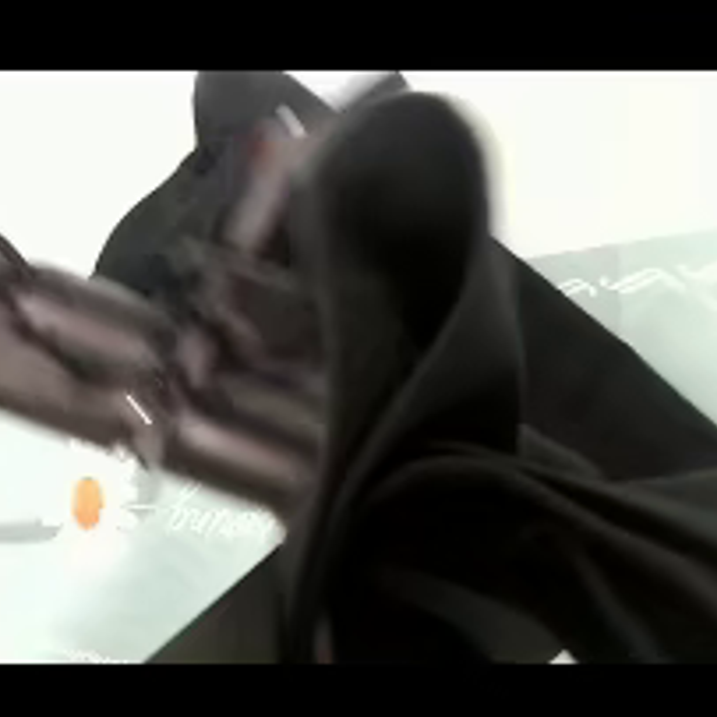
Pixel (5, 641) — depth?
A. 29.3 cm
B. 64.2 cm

B.

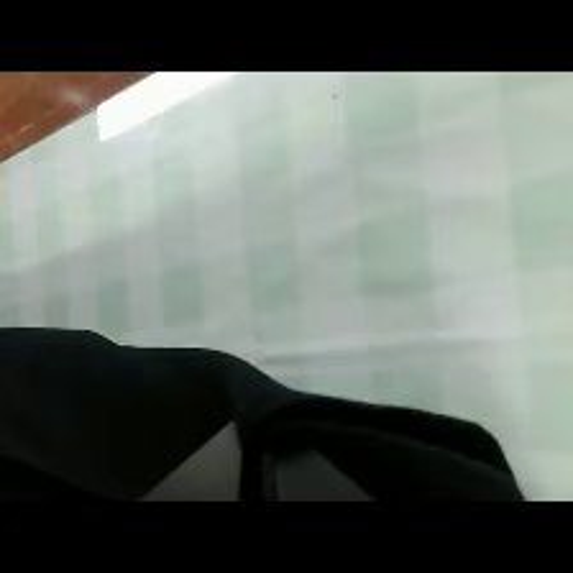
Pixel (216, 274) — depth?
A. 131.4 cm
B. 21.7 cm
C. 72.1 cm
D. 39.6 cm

D.

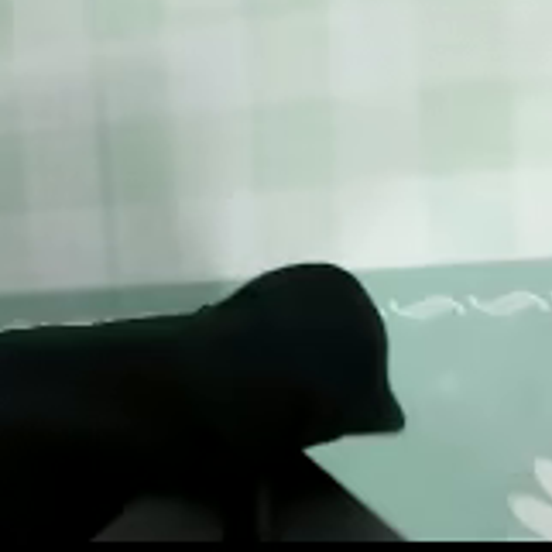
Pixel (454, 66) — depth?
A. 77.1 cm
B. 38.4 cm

B.

